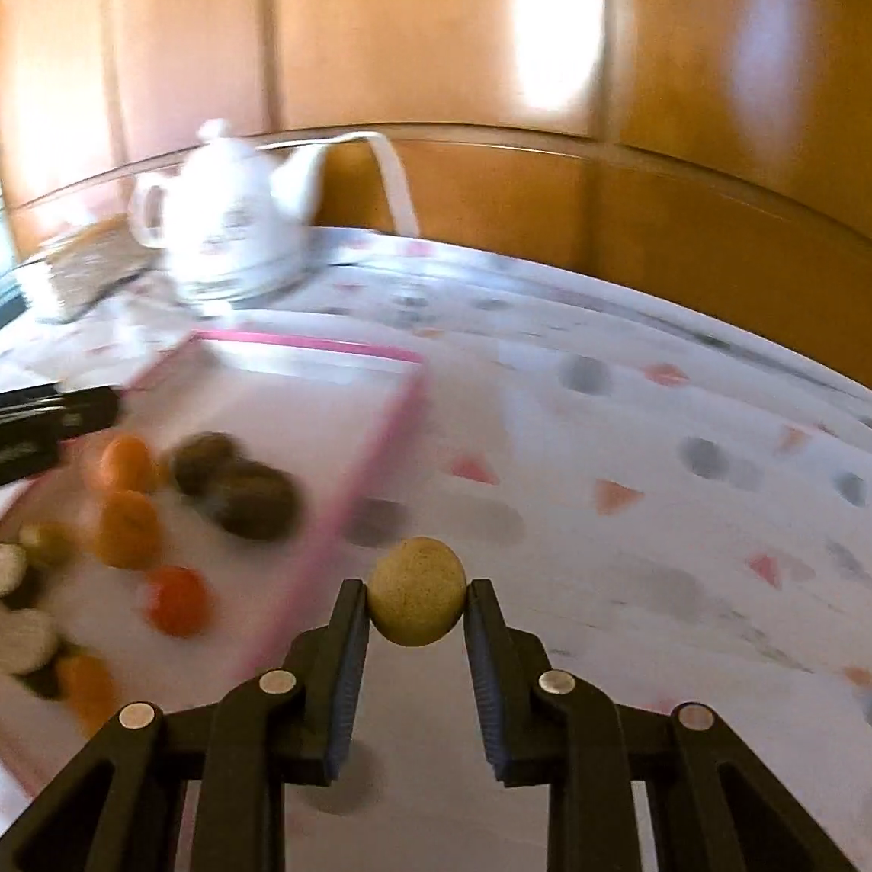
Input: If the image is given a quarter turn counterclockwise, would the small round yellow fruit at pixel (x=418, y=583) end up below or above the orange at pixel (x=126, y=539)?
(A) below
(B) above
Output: B
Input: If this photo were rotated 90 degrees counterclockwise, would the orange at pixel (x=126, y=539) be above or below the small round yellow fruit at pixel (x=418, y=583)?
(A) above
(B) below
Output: B
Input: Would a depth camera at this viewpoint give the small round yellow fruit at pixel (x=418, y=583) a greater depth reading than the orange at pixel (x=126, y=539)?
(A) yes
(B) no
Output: B
